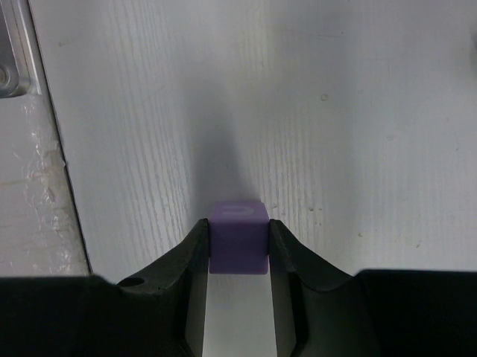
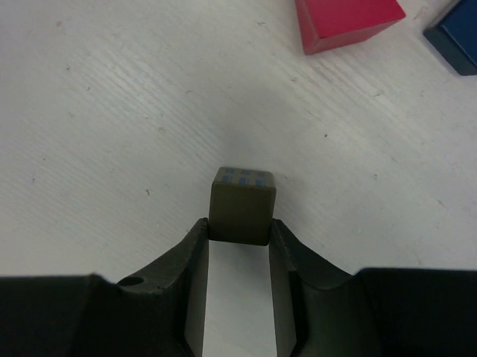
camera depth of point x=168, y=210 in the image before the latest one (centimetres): 16.5
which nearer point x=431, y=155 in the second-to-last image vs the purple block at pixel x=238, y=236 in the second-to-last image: purple block at pixel x=238, y=236 in the second-to-last image
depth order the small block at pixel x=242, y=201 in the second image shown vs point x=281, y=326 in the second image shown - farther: small block at pixel x=242, y=201 in the second image shown
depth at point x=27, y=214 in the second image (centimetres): 17.1
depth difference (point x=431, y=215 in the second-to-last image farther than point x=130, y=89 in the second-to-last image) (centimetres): 2.9
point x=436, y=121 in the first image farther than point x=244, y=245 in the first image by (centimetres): 2.7
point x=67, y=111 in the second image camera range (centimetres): 15.3
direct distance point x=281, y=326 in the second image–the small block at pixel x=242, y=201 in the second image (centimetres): 5.3
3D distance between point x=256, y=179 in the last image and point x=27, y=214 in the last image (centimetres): 13.9
